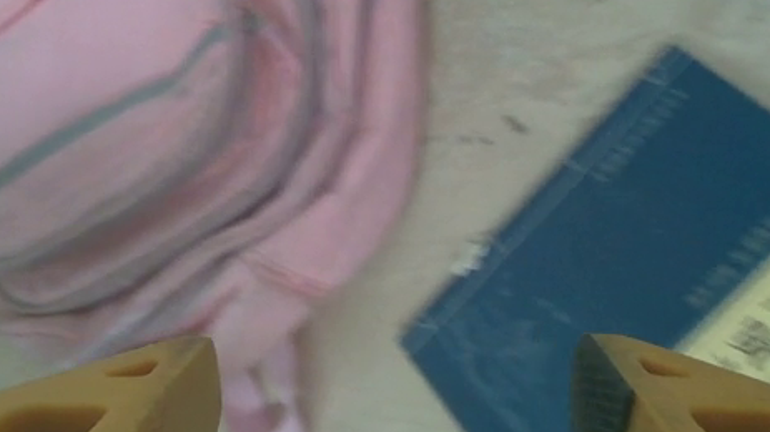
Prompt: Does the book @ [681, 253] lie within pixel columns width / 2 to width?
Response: Yes

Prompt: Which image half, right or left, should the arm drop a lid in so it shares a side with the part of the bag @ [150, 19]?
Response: Left

